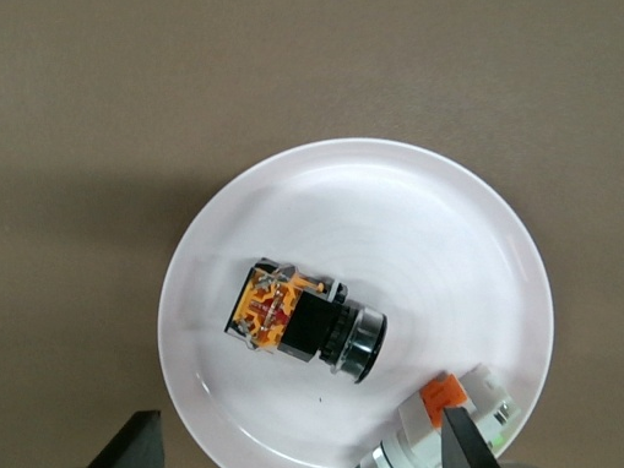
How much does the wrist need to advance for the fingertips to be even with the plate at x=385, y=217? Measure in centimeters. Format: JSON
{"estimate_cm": 6.9}

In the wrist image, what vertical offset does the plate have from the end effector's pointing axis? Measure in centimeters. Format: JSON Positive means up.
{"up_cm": 6.5}

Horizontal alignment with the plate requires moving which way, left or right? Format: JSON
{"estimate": "right"}

